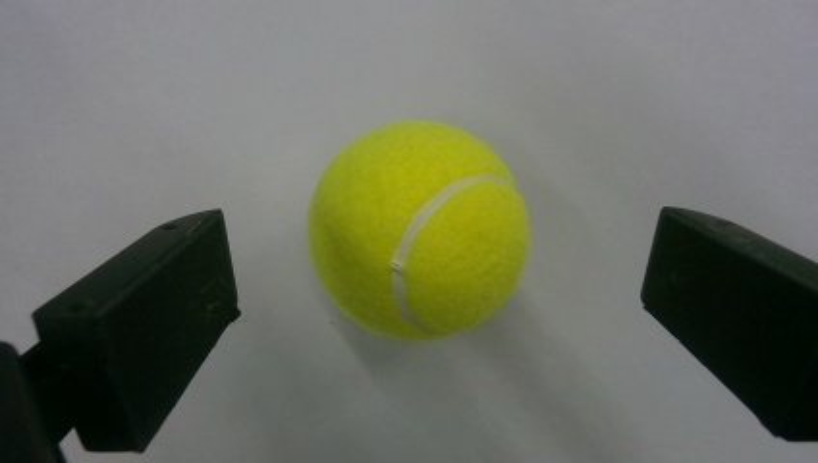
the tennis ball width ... 2.4 inches
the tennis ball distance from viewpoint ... 3.9 inches
